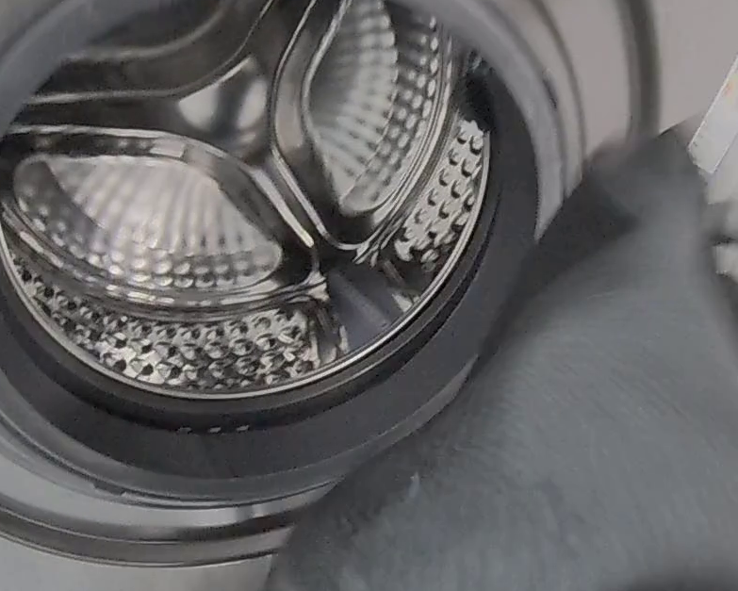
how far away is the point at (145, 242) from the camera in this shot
520 millimetres
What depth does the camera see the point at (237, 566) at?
384 millimetres
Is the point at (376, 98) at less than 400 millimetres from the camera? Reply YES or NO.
NO
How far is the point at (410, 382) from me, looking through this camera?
377 millimetres
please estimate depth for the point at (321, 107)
498 millimetres
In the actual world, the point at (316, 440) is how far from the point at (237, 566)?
139 millimetres
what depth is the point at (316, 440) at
357 millimetres
